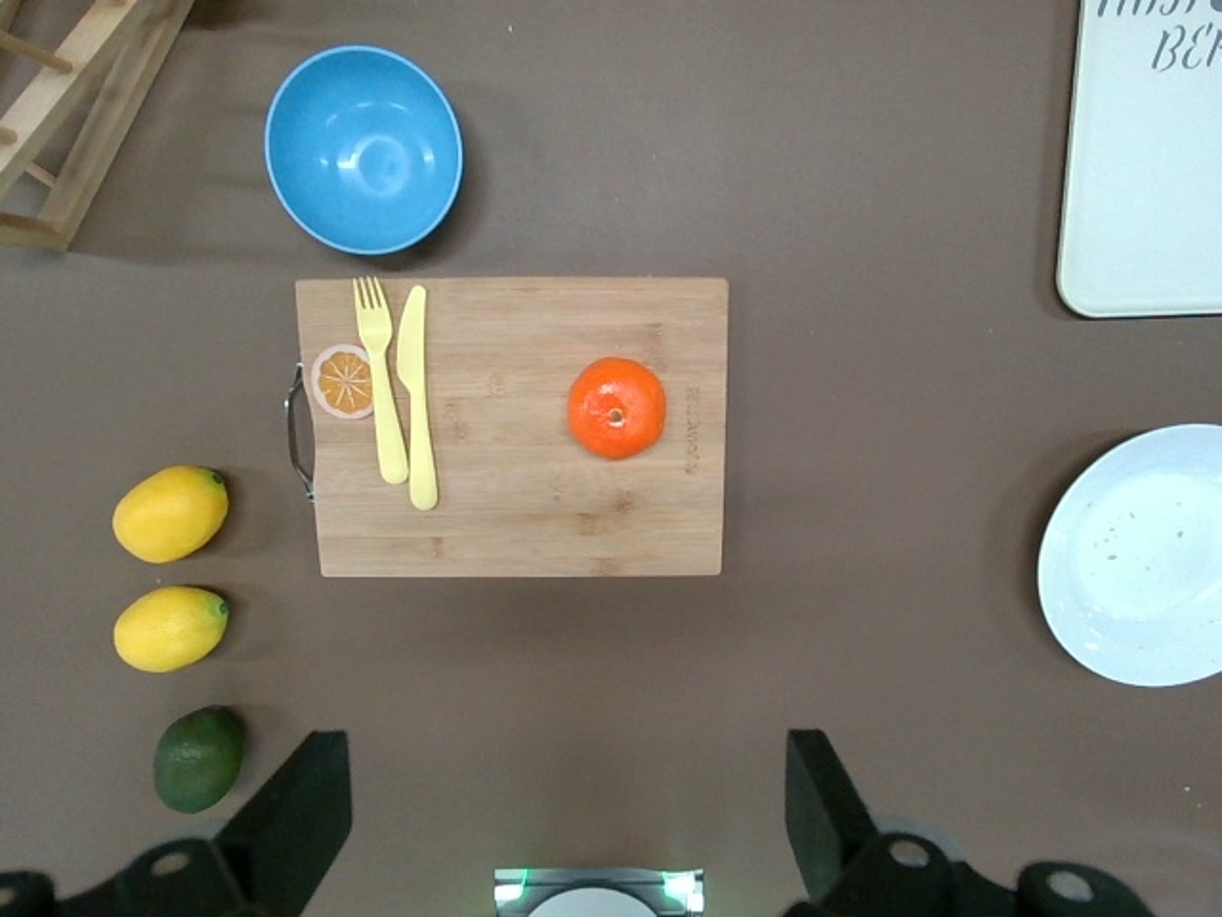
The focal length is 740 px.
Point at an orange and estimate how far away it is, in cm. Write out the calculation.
Pixel: (617, 396)
Endpoints: (616, 358), (616, 459)
Size in pixels = 459 - 358 = 101 px
True size: about 7.3 cm
Depth = focal length * true size / size in pixels = 740 * 7.3 / 101 = 53.5 cm
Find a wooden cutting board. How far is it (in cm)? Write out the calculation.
Pixel: (531, 507)
Endpoints: (314, 426), (724, 426)
Size in pixels = 724 - 314 = 410 px
True size: about 32.3 cm
Depth = focal length * true size / size in pixels = 740 * 32.3 / 410 = 58.3 cm
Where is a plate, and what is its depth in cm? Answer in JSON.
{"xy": [1131, 553], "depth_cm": 62.4}
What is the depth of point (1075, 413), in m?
0.60
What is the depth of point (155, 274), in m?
0.57
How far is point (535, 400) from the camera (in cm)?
57.9
